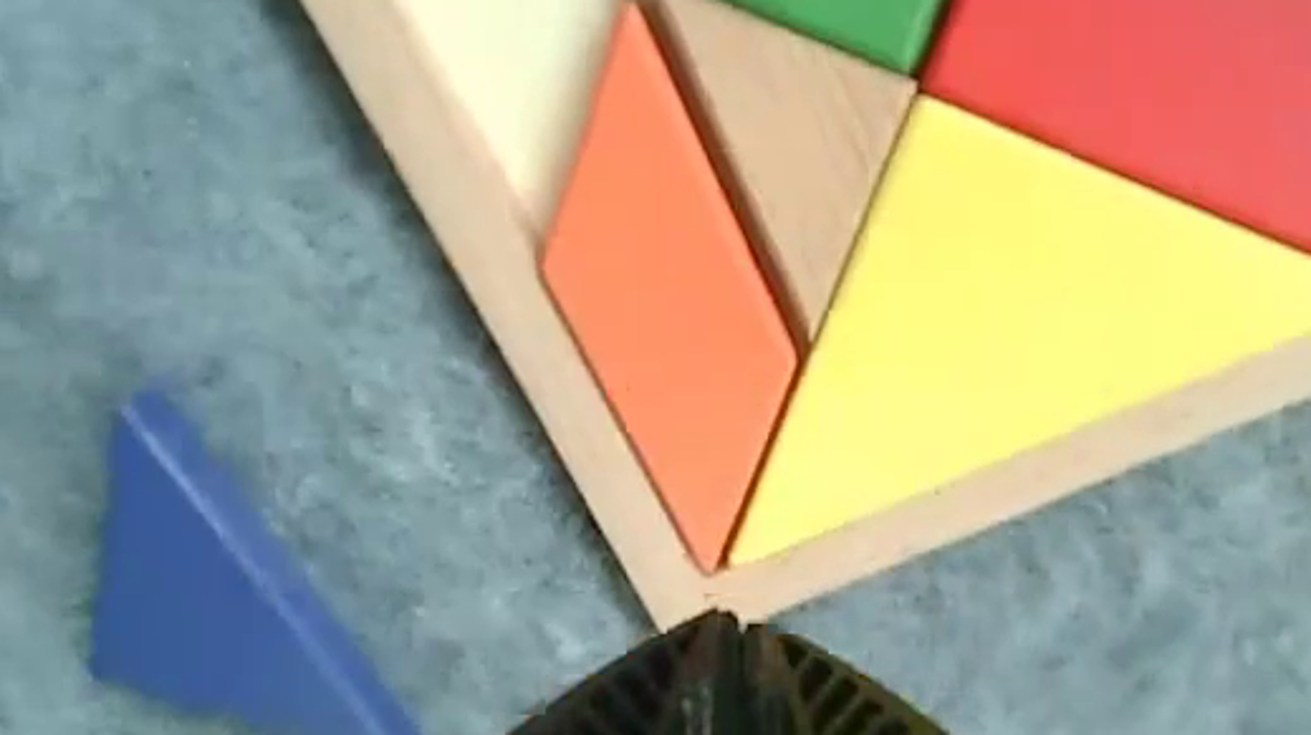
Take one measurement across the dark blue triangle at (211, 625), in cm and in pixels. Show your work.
Real span ≈ 3.0 cm
Opposite edges: (128, 687), (297, 563)
Span in the image = √((297 − 128)² + (687 − 563)²) = 210 px
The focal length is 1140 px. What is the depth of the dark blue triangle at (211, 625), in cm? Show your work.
Distance = focal length × real span / span in the image = 1140 × 3.0 / 210 = 16.3 cm
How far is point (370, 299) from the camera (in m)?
0.153
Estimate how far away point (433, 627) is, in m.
0.170
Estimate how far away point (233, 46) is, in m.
0.141
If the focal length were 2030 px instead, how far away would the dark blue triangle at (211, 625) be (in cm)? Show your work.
Distance = focal length × real span / span in the image = 2030 × 3.0 / 210 = 29.0 cm
